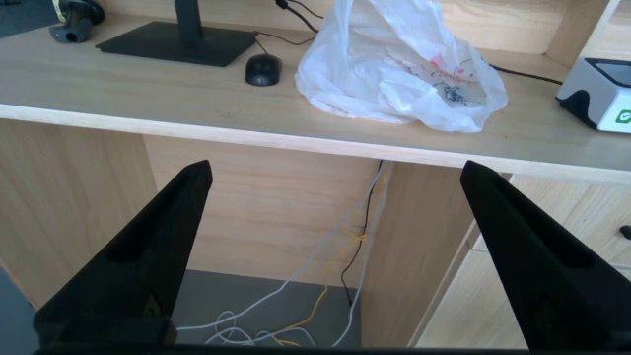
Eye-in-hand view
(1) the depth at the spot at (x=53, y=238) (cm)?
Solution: about 67 cm
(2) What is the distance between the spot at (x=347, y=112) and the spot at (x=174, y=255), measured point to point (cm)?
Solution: about 35 cm
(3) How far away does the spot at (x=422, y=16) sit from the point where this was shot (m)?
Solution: about 0.51 m
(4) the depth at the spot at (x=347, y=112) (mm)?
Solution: about 414 mm
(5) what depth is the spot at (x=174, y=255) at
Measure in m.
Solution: about 0.10 m
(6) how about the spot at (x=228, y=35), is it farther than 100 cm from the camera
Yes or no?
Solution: no
